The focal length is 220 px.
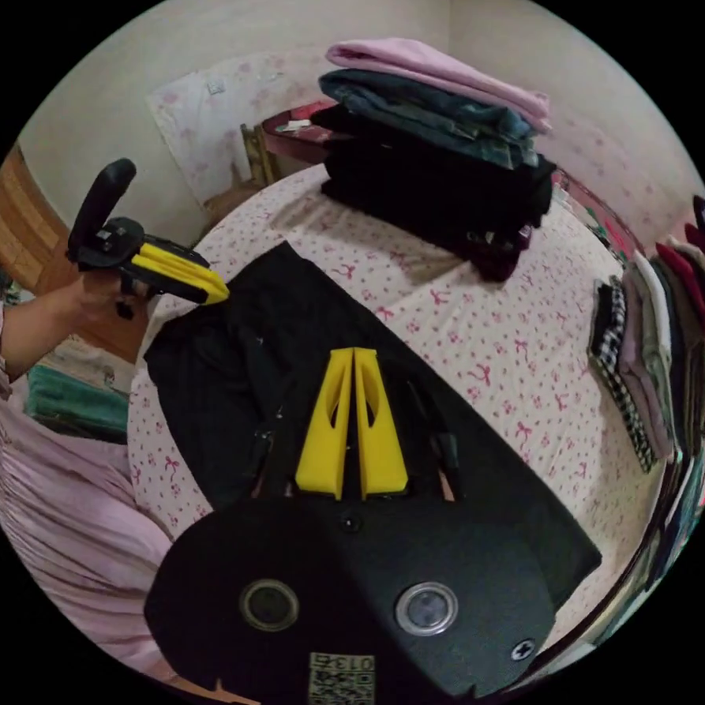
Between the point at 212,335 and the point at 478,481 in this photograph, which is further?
the point at 212,335

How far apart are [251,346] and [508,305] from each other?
40.0 centimetres

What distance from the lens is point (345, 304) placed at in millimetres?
298

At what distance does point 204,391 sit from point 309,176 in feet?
1.80

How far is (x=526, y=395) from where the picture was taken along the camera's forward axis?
0.25 meters

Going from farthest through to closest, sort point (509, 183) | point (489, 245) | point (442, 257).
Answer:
point (442, 257) > point (489, 245) > point (509, 183)

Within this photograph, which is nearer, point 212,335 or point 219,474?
point 219,474

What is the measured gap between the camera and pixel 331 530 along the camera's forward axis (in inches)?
1.68

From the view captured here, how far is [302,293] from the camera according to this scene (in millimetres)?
304

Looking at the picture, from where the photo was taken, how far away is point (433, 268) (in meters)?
0.33

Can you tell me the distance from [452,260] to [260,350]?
1.101ft

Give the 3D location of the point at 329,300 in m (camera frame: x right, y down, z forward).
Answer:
(-0.031, -0.072, 0.300)

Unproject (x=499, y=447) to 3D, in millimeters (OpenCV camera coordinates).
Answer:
(186, 119, 229)

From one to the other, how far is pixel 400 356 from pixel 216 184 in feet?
6.08

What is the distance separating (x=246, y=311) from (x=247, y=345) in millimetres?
54

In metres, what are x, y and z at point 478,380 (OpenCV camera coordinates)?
(0.166, 0.036, 0.263)

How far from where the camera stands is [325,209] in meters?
0.39

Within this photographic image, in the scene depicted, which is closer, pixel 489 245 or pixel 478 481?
pixel 478 481

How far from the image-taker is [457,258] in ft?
1.09

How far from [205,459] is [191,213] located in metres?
1.81

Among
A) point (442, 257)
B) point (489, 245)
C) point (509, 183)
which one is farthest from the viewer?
point (442, 257)

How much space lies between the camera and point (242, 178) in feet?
3.96

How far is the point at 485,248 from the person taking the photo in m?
0.28
